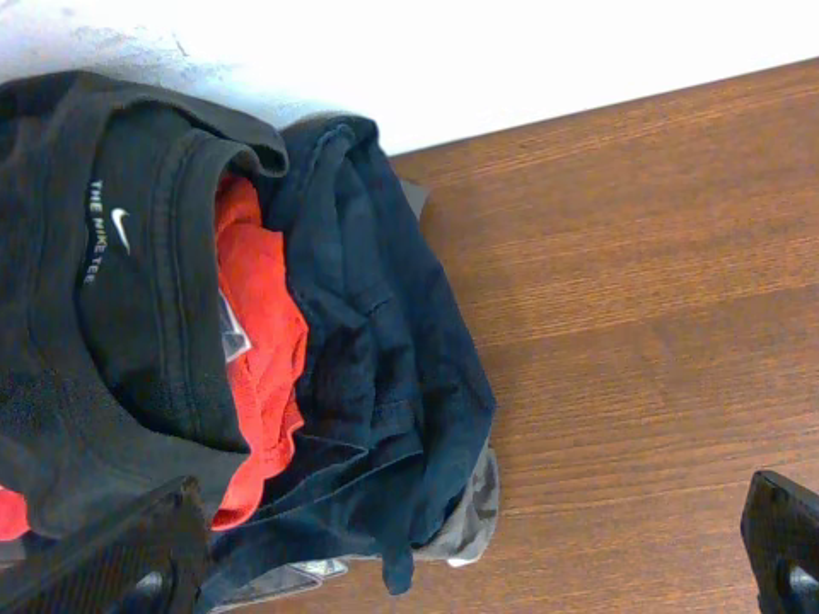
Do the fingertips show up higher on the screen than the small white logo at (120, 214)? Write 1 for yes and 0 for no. 0
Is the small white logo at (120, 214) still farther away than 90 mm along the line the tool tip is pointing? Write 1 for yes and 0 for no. 1
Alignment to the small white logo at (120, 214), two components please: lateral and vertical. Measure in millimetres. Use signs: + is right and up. (-147, 8)
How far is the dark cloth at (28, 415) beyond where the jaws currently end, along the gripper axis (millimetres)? 107
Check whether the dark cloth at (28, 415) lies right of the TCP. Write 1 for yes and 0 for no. 0
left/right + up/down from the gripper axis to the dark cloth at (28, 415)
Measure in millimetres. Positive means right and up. (-180, -63)
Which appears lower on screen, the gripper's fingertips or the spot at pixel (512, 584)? the spot at pixel (512, 584)
